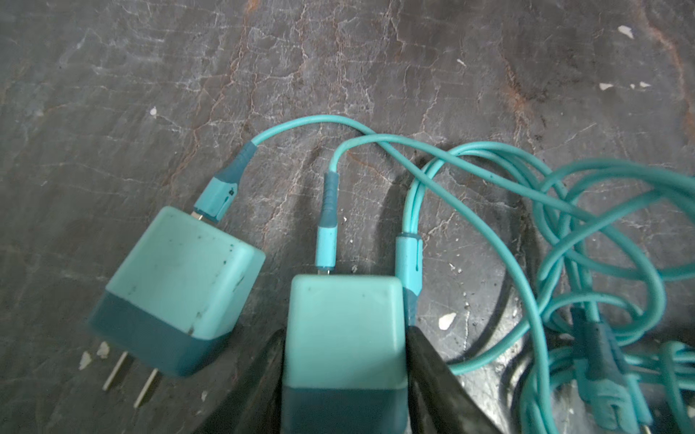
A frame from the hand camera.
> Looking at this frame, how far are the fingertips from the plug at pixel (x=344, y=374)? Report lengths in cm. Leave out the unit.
1.9
